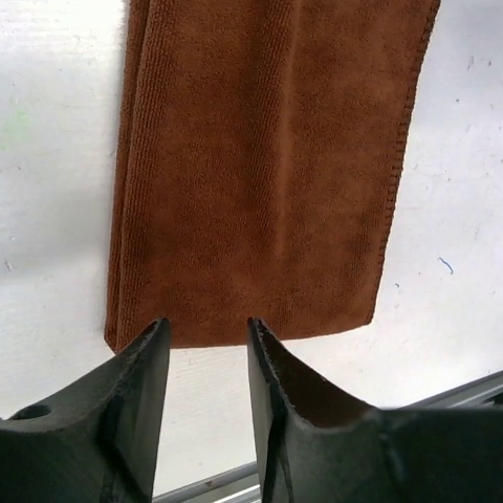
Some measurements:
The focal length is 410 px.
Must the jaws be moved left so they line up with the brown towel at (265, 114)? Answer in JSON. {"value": false}
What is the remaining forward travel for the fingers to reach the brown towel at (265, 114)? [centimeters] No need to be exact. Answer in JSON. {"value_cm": 9}
